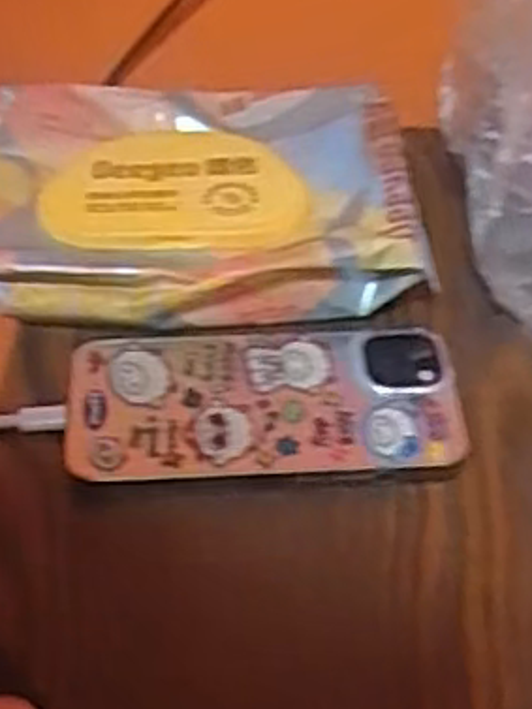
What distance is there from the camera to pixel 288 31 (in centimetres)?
60.2

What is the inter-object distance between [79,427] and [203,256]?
0.292 ft

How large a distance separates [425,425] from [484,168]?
0.414ft

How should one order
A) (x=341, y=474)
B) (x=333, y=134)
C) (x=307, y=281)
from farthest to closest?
(x=333, y=134) > (x=307, y=281) > (x=341, y=474)

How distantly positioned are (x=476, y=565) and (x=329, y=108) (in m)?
0.221

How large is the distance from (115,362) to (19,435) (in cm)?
4.7

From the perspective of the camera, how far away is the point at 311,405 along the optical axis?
1.339 ft

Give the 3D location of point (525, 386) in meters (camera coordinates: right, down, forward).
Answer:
(0.105, 0.013, 0.432)

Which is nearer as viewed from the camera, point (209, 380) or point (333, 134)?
point (209, 380)

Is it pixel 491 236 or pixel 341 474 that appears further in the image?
pixel 491 236

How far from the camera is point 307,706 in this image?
326 millimetres

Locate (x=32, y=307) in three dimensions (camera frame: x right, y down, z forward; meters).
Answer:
(-0.094, -0.018, 0.440)

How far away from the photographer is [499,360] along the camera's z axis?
0.444 m

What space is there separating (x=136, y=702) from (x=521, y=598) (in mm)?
136

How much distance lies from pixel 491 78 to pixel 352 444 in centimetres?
16.3

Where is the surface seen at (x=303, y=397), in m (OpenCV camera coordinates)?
(0.014, 0.017, 0.411)

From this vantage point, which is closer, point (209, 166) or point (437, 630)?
point (437, 630)

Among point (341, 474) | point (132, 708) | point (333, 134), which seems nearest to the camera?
point (132, 708)

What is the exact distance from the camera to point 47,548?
36.8 centimetres

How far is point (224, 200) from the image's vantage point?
460mm

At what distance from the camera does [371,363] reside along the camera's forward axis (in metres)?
0.428

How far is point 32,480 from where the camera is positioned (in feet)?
1.303

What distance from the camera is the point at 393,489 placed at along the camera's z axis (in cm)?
38.8
